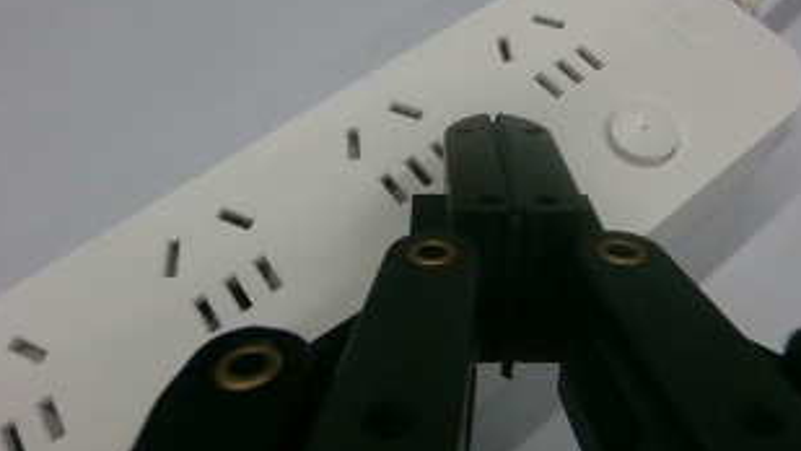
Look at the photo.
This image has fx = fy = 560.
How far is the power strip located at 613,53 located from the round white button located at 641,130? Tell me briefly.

2.4 centimeters

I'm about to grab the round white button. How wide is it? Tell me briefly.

Somewhere near 1.5 centimeters.

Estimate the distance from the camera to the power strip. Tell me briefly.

Roughly 13.2 centimeters.

